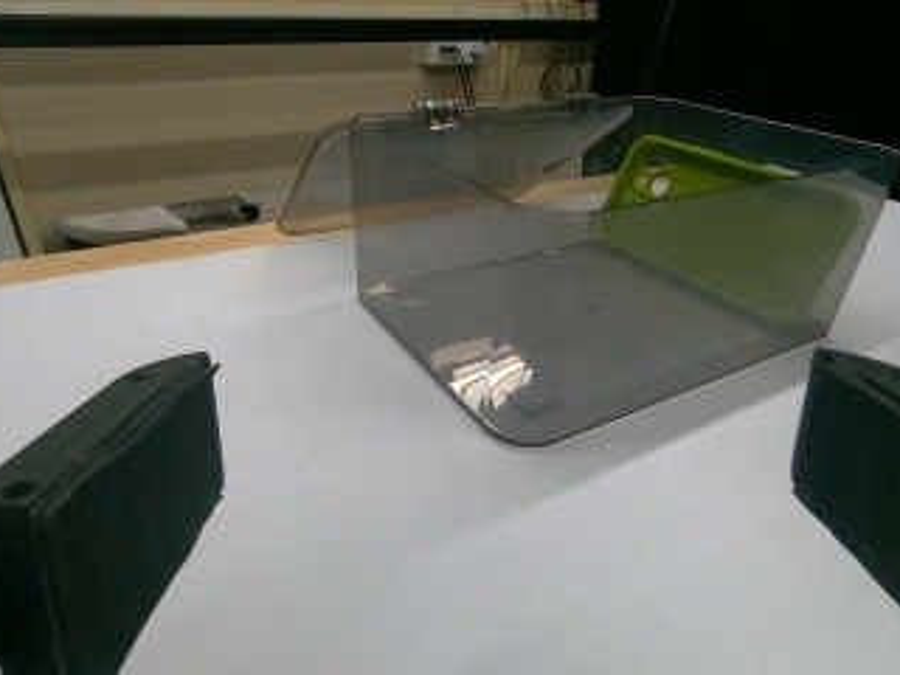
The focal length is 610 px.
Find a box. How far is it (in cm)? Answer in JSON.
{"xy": [608, 243], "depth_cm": 20.6}
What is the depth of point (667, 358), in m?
0.26
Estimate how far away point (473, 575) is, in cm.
19.1
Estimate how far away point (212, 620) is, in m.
0.17
